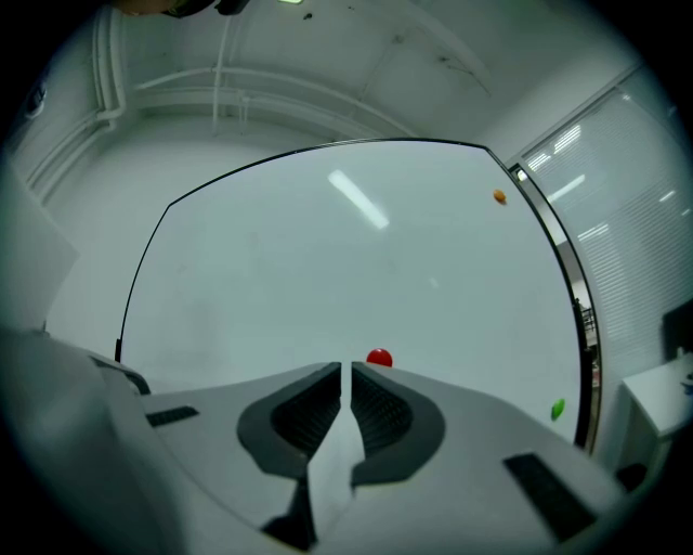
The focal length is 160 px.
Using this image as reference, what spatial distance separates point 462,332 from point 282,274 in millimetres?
256

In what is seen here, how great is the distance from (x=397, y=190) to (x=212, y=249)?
38.2 centimetres

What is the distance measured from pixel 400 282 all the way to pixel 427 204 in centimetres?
15.7

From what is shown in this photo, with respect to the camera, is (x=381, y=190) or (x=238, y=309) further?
(x=381, y=190)

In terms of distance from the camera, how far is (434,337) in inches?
6.85

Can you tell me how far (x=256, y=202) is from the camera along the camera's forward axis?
31.2 centimetres

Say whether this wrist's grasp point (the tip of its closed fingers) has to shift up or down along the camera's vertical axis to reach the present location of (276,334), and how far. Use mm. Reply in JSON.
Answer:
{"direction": "down", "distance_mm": 21}

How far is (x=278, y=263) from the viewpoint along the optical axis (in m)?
0.240

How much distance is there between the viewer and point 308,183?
310 mm

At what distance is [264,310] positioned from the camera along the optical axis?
0.213m

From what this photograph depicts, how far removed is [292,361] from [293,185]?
1.090 ft

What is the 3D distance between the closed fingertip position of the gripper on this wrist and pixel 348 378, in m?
0.089

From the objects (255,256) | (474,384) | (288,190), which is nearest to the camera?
(474,384)

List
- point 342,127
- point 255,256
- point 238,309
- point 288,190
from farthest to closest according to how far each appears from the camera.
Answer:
point 342,127
point 288,190
point 255,256
point 238,309

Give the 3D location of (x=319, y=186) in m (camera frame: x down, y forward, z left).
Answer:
(-0.183, 0.300, 0.055)

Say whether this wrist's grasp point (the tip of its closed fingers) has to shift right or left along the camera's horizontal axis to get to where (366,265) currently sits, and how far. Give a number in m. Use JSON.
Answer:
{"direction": "right", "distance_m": 0.033}

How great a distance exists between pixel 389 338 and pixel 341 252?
0.134 m

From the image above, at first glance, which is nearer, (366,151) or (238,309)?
(238,309)

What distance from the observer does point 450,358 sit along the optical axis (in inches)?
6.37

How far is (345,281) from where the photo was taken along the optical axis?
8.48 inches

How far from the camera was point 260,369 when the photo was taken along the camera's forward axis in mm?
182

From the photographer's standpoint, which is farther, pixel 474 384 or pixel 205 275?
pixel 205 275

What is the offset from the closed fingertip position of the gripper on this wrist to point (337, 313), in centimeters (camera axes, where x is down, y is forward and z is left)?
(-0.9, 9.4, 0.5)

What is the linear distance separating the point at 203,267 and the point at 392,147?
0.508 meters

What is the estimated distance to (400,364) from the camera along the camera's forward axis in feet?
0.552

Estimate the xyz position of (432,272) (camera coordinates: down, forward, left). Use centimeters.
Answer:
(-0.8, 20.5, -11.5)

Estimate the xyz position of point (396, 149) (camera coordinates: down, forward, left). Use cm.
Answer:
(-32.0, 33.3, -12.3)
